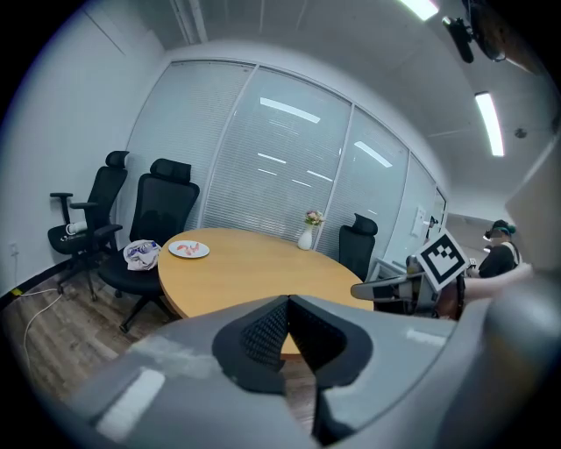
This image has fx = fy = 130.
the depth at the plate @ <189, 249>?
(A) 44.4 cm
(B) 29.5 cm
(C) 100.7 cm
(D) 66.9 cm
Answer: A
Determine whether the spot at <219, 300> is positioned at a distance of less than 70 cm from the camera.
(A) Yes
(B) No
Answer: A
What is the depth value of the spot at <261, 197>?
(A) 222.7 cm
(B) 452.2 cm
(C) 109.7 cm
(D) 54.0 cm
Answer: C
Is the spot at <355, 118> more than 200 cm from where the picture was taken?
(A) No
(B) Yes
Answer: A
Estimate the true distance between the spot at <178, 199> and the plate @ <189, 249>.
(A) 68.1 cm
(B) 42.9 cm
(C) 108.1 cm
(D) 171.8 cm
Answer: A
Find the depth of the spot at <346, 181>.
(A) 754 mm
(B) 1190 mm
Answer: B
